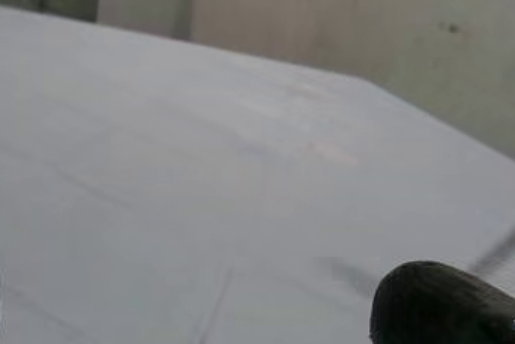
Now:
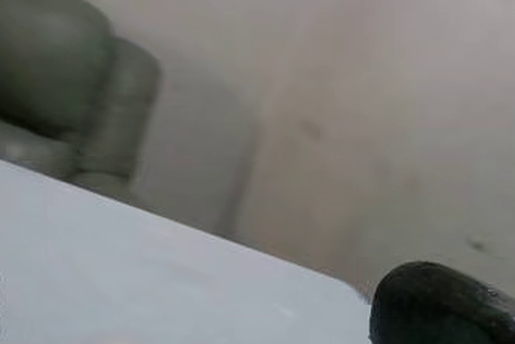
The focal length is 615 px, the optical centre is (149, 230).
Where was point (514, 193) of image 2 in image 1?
out of view
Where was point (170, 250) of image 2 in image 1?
[252, 78]
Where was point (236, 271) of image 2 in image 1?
[302, 86]
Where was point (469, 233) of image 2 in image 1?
[441, 19]
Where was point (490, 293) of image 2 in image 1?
on the gripper
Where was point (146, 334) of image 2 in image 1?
[322, 142]
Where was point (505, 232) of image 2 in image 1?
[474, 12]
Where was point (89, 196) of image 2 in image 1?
[159, 43]
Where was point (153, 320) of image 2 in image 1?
[313, 132]
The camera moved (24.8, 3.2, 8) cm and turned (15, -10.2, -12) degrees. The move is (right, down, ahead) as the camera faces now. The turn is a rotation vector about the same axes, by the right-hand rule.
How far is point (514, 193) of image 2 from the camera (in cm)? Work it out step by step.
In image 1: out of view, so can't triangulate
Depth: about 86.2 cm
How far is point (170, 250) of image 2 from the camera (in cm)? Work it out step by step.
In image 1: (252, 78)
Lens distortion: small
With the camera's turn undone = (252, 78) rotated by (-15, 10.2, 12) degrees = (379, 275)
Disparity in x = 379 - 170 = 209 px
Pixels from centre = 379 - 149 = 230 px
Depth = (focal length * move right - pixels from centre * move ahead) / disparity = (615 * 24.8 - 230 * 8) / 209 = (15252 - 1840) / 209 = 13412 / 209 = 64.2 cm
